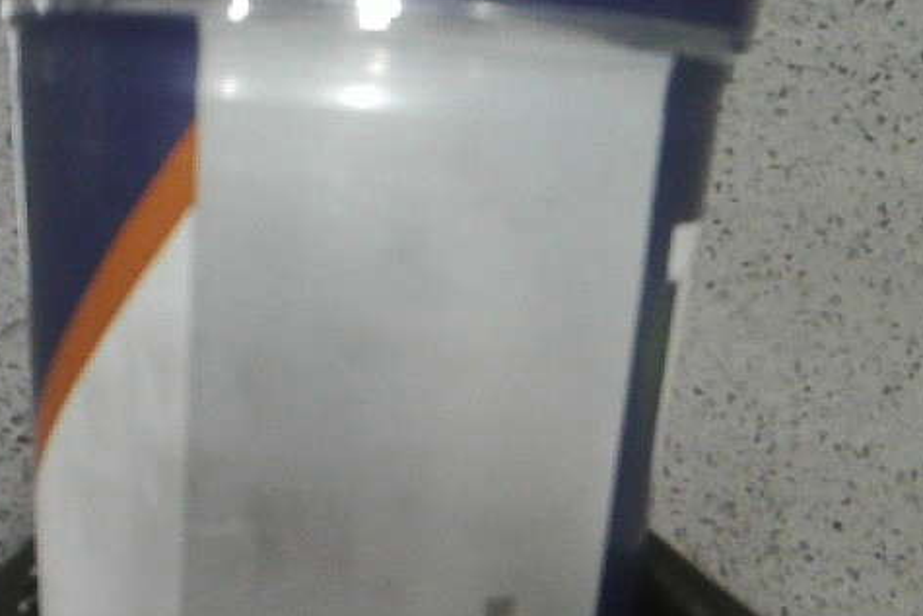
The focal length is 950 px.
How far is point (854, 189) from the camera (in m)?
0.205
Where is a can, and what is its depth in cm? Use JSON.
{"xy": [368, 152], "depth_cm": 6.6}
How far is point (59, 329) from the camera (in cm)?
7.6
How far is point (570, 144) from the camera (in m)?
0.070
